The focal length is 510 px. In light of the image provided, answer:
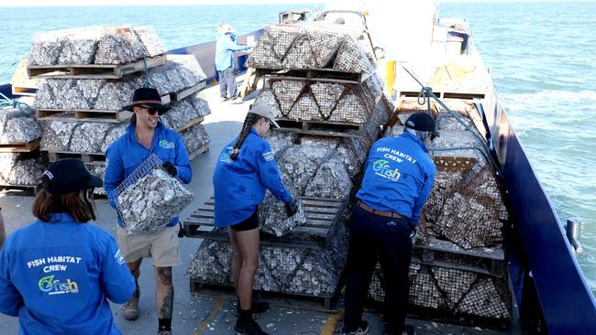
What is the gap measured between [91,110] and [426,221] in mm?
5105

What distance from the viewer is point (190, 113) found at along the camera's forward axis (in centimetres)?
913

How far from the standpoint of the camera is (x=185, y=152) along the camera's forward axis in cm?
464

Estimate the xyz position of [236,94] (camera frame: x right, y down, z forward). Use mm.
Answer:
(-1699, -2000, 14125)

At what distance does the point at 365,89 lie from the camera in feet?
21.8

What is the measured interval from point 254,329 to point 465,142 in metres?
3.60

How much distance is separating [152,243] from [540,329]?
11.8ft

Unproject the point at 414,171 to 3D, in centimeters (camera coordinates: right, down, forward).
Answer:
(99, 3, 434)

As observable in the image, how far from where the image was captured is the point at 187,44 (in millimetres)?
54000

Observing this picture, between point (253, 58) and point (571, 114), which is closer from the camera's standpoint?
point (253, 58)

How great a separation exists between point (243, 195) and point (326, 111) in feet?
7.07

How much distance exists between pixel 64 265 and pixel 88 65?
538 cm

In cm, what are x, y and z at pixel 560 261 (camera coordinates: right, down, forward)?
(201, 72, 394)

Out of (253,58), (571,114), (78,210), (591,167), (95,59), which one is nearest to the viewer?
(78,210)

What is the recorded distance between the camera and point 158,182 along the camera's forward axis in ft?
13.5

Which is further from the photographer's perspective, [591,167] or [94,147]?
[591,167]

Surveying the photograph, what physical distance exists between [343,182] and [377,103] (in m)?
2.11

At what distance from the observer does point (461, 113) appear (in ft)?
27.3

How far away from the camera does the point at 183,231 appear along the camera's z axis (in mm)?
5172

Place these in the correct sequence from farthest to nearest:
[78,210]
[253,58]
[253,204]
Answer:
[253,58] → [253,204] → [78,210]

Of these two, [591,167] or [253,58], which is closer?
[253,58]

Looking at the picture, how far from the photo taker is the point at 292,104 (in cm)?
620

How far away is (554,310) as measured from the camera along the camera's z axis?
400 cm
